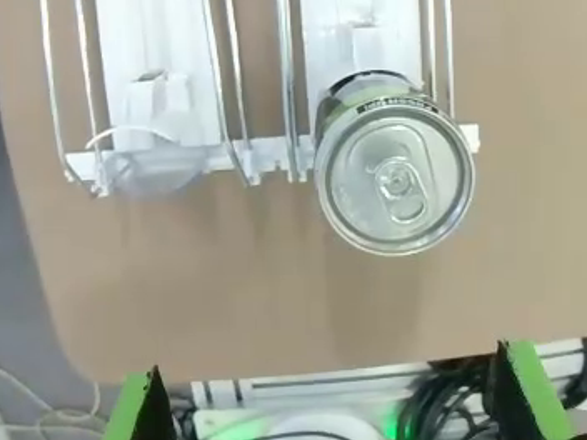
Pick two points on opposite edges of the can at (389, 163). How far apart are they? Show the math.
Actual size ≈ 5.4 cm
Endpoints: (316, 163), (472, 163)
Size in the image = 472 - 316 = 156 px
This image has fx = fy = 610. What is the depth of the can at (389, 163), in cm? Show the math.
Depth = focal length * actual size / size in the image = 610 * 5.4 / 156 = 21.1 cm
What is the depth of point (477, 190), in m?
0.358
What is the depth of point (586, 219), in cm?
36.2
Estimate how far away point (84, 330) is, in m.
0.393
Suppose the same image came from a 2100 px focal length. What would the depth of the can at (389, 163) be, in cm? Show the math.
Depth = focal length * actual size / size in the image = 2100 * 5.4 / 156 = 72.7 cm
